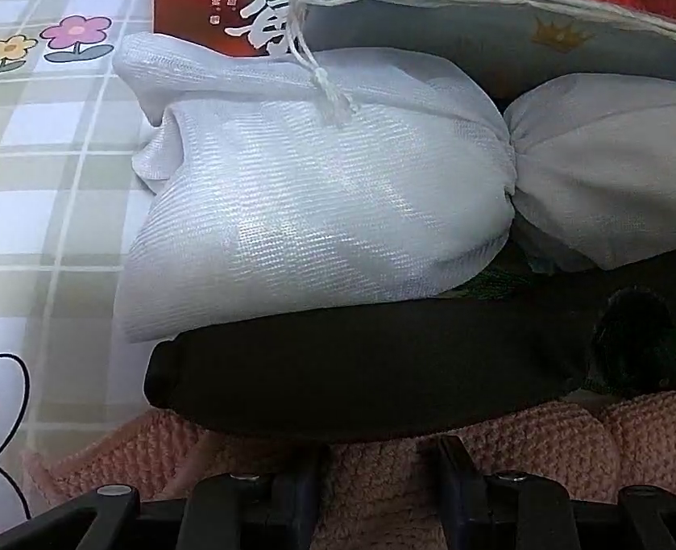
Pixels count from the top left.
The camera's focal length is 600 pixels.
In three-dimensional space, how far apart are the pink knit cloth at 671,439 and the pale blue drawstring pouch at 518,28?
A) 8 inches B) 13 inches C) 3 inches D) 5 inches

D

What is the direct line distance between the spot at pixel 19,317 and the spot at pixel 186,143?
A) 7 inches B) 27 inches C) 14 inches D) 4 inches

D

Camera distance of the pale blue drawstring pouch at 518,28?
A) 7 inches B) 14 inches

A

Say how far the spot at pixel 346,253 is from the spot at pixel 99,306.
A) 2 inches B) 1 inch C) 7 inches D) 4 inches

D

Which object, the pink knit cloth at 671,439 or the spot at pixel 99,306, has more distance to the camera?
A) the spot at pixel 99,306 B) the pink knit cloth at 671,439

A

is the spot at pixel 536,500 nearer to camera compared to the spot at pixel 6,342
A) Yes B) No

A

